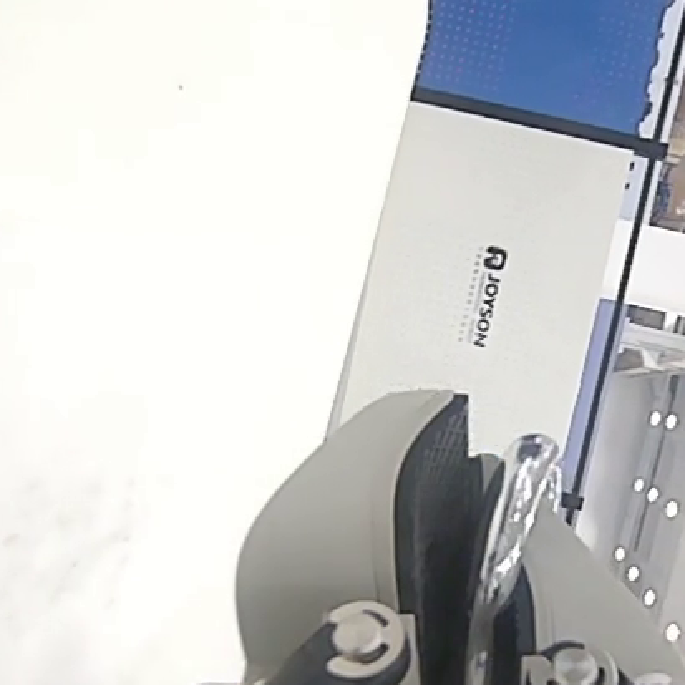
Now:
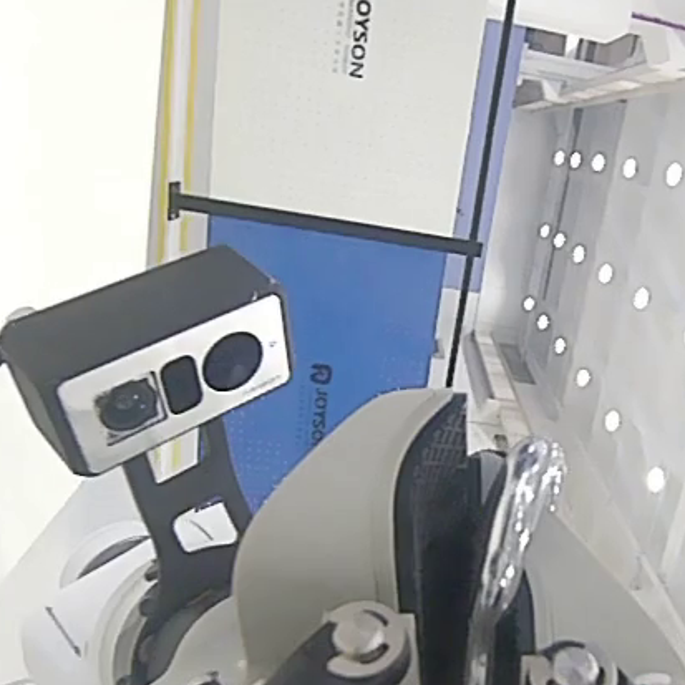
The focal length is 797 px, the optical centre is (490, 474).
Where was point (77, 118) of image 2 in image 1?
[287, 396]
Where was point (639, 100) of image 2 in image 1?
out of view
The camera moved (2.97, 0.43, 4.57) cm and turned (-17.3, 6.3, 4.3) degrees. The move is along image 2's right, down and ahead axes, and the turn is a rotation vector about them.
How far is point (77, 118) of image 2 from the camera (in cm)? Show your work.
Same point in image 1: (287, 396)
Lens distortion: too large to triangulate
Depth by eye ≈ 44.7 cm
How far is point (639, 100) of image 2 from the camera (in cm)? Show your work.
Same point in image 1: out of view, so can't triangulate
Depth by eye ≈ 1037.7 cm
